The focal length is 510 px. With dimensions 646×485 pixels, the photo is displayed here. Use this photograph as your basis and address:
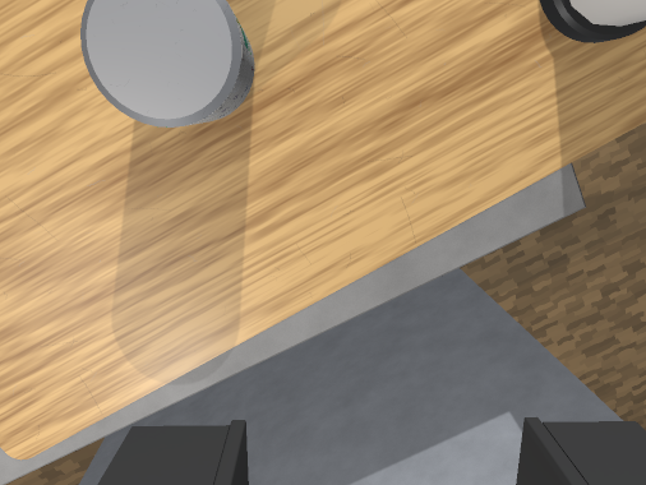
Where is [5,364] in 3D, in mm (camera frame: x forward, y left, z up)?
(393, 243, -93)

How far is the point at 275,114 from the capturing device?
360 millimetres

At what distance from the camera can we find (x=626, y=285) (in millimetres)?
1458

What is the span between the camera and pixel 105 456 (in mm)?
1068

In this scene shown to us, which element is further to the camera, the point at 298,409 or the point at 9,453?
the point at 298,409

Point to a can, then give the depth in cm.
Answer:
(165,45), 24.3 cm

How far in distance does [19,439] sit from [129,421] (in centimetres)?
8.8

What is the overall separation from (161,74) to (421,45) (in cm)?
18.9

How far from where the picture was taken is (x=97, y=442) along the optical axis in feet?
4.828

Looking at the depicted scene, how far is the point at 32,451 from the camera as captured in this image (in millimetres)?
413

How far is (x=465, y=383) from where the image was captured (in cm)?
74.5

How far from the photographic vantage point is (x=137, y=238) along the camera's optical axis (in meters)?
0.375

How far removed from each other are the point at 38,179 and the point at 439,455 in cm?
54.3

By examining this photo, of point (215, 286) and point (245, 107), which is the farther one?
point (215, 286)

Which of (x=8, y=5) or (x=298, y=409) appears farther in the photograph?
(x=298, y=409)

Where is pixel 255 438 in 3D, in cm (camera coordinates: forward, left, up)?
(86.7, 11.5, -33.5)

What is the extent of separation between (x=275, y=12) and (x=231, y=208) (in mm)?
135

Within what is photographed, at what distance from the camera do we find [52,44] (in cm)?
34.0
